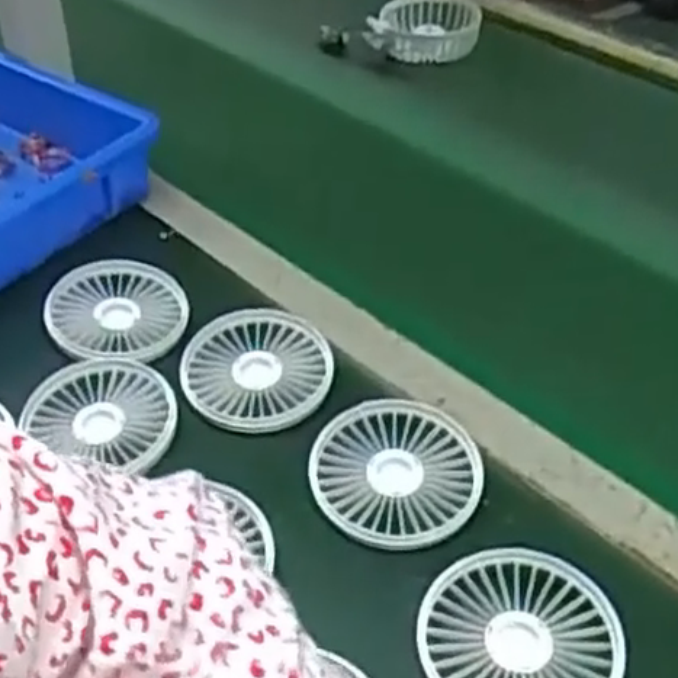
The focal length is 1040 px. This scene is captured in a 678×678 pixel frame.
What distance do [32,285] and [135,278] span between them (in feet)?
0.292

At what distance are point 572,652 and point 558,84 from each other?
0.561 meters

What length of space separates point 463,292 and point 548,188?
0.174m

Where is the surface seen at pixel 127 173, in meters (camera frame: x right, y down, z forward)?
(-0.149, -0.116, 0.722)

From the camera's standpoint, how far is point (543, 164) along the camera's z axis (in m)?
0.832

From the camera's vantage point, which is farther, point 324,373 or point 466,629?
point 324,373

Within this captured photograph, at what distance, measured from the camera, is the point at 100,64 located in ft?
3.449

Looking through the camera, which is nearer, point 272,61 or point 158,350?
point 158,350

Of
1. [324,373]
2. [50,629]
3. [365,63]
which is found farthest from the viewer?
[365,63]

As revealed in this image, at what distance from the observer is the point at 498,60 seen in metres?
0.937

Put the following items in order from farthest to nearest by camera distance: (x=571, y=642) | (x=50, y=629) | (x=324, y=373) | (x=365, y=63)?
(x=365, y=63), (x=324, y=373), (x=571, y=642), (x=50, y=629)

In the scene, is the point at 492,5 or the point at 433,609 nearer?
the point at 433,609

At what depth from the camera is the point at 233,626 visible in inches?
12.89

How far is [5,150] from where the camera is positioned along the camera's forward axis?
77.3 centimetres

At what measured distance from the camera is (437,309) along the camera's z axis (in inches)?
39.39

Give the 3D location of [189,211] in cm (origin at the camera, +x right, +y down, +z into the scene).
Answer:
(-10.6, -9.0, 72.9)

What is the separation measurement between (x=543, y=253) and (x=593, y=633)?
0.453 meters

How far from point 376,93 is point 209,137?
0.208 metres

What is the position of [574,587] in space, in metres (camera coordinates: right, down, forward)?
(0.109, 0.116, 0.490)

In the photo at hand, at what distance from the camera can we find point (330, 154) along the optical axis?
951 mm

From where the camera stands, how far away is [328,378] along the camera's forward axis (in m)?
0.601

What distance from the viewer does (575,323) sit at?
2.927 ft

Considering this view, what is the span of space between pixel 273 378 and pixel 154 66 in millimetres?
517
